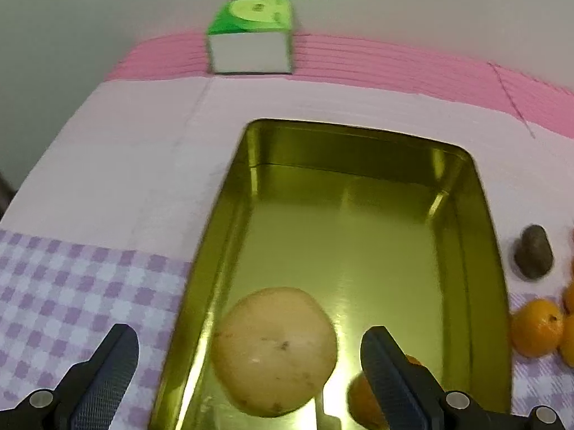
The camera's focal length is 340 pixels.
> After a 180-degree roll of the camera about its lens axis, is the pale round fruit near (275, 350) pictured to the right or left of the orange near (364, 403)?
right
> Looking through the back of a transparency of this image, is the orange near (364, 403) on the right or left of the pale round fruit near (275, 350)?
left
